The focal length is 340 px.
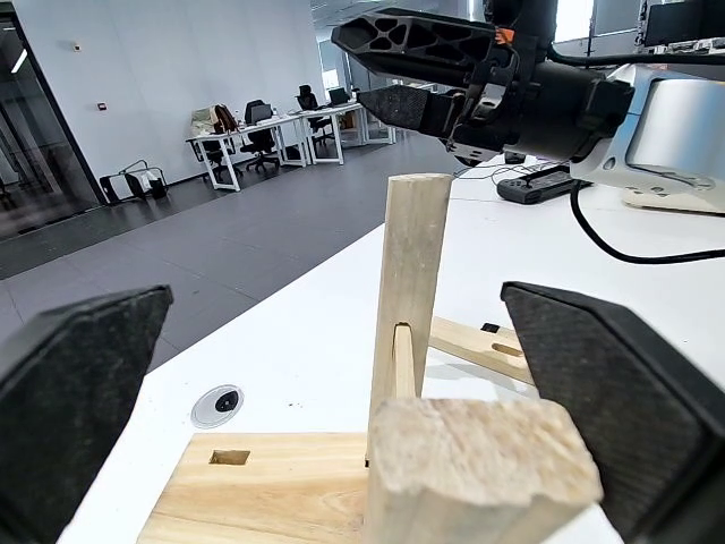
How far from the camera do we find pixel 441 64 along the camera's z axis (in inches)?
6.80

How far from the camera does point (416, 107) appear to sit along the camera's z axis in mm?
190

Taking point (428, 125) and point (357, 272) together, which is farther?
point (357, 272)

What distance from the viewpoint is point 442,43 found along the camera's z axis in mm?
168

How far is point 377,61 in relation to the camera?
17.8 cm

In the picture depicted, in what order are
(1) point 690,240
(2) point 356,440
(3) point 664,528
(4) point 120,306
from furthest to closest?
1. (1) point 690,240
2. (2) point 356,440
3. (4) point 120,306
4. (3) point 664,528

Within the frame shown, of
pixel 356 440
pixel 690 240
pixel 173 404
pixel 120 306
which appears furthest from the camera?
pixel 690 240

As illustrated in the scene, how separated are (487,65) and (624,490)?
0.169 metres

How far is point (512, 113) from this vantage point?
16.9 centimetres

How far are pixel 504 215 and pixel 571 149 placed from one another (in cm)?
48.6

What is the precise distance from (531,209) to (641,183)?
49.7 centimetres

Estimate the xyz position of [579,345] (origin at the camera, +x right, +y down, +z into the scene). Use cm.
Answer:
(4.5, 1.2, 7.0)

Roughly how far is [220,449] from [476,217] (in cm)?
58.2

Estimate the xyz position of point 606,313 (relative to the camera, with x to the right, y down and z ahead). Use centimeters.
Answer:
(4.8, 0.5, 6.7)

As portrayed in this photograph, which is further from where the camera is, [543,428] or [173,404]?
[173,404]

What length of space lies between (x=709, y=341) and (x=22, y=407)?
0.453 m

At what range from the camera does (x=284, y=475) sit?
209 millimetres

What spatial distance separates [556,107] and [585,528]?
252 mm

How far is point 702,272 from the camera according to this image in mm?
394

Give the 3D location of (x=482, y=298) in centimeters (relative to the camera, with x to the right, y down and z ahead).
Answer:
(15.1, 1.4, 42.4)

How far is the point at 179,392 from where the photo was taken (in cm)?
35.4

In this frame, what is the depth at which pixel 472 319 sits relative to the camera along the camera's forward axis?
0.390m

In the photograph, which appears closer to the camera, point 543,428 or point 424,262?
point 543,428
